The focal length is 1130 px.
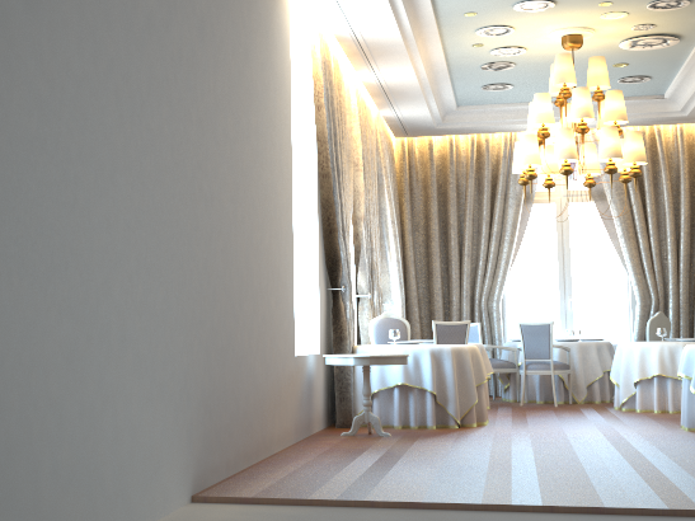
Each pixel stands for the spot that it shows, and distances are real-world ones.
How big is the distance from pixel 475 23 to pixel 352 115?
2.16m

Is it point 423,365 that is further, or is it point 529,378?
point 529,378

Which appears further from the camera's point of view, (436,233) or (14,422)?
(436,233)

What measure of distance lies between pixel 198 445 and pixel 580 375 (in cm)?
973

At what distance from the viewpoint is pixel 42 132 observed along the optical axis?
4658mm

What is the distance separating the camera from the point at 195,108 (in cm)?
707

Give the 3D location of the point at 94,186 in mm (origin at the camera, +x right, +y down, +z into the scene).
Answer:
(-1200, -351, 5263)

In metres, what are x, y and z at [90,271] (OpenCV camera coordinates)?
(-1.20, 0.05, 5.20)

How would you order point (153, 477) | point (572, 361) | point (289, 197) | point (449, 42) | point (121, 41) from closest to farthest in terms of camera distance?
point (121, 41) → point (153, 477) → point (289, 197) → point (449, 42) → point (572, 361)

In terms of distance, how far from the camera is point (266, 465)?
27.5ft

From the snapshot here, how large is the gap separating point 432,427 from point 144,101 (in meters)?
6.49

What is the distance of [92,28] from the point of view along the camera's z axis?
17.3ft

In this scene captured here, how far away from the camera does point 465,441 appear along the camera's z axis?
10316mm

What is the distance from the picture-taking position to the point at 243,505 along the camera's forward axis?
6714 mm

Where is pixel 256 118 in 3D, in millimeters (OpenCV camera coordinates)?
(-722, -1121, 8853)

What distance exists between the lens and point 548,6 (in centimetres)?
1179

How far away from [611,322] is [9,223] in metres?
21.0

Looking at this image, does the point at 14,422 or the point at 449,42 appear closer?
the point at 14,422

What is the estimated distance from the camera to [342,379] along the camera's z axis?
467 inches

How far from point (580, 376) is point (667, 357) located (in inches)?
78.4

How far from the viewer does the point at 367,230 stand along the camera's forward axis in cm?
1442

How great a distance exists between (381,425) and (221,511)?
5435 millimetres

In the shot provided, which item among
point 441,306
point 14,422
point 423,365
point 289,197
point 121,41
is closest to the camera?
point 14,422
